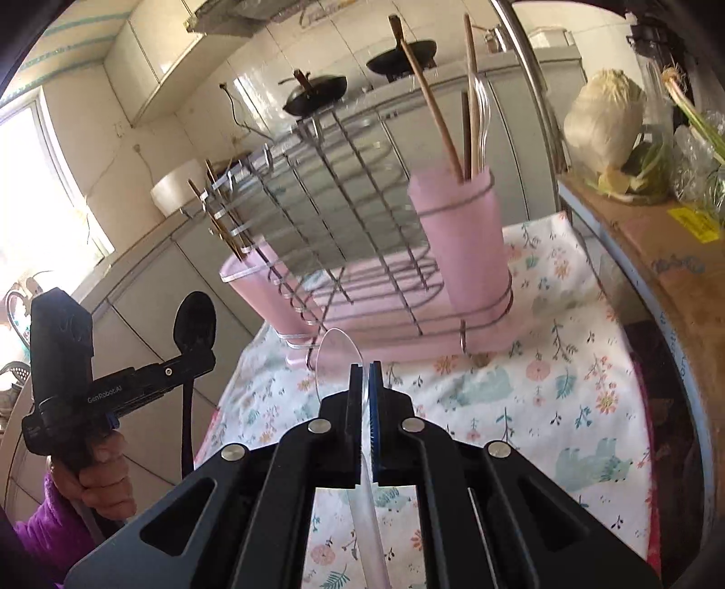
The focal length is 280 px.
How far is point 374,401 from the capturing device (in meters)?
0.10

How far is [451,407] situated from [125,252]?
3.413 ft

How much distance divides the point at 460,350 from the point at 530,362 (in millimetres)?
68

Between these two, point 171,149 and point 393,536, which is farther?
point 171,149

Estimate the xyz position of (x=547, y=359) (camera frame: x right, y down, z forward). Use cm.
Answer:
(16.4, 5.4, 20.5)

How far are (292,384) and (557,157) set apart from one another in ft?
1.92

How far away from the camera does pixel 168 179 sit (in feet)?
3.51

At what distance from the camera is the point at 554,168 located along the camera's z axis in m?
0.39

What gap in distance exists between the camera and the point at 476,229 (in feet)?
0.54

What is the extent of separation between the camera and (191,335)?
0.18 m

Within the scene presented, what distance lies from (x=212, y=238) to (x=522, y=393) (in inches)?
46.42

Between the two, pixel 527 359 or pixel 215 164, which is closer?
pixel 527 359

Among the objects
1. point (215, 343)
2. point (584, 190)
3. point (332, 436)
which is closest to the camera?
point (332, 436)

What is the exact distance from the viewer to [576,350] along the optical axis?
193 millimetres

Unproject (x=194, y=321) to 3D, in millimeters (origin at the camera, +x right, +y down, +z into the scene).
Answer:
(-127, 17, 182)

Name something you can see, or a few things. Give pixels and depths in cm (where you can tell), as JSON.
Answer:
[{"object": "clear plastic spoon", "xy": [337, 349]}, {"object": "floral cloth", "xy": [566, 385], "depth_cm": 17.7}]

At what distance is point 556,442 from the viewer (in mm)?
151

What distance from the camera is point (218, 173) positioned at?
124.0 centimetres
